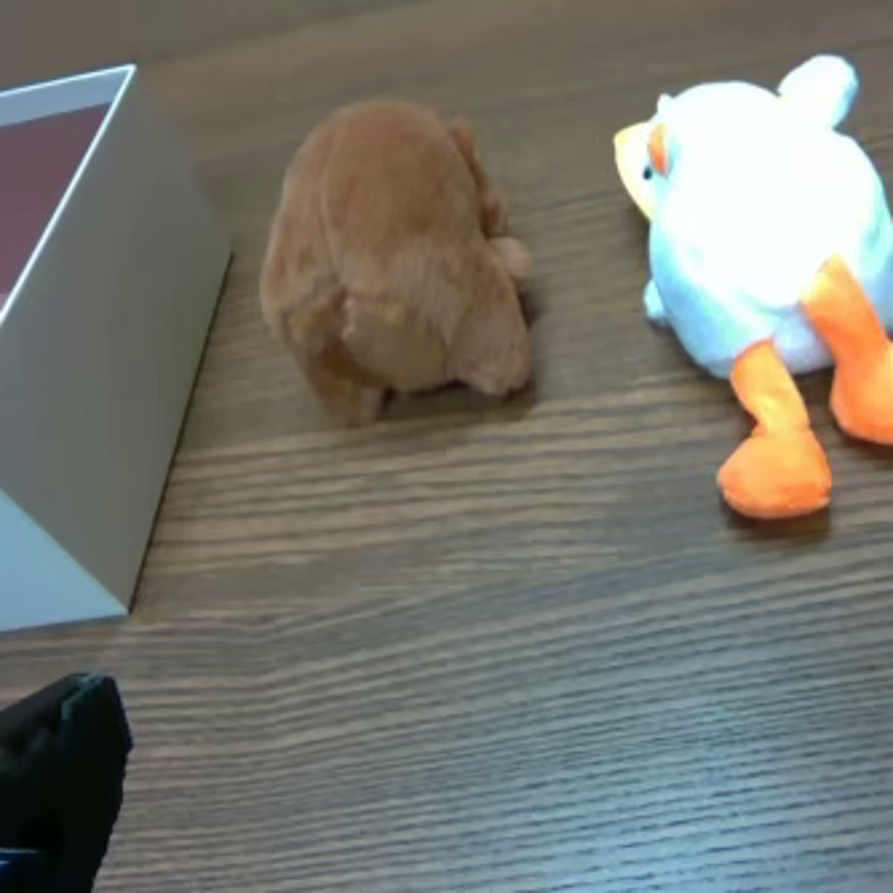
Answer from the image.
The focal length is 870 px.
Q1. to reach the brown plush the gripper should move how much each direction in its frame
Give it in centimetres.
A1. 4 cm to the left, 0 cm up, 19 cm forward

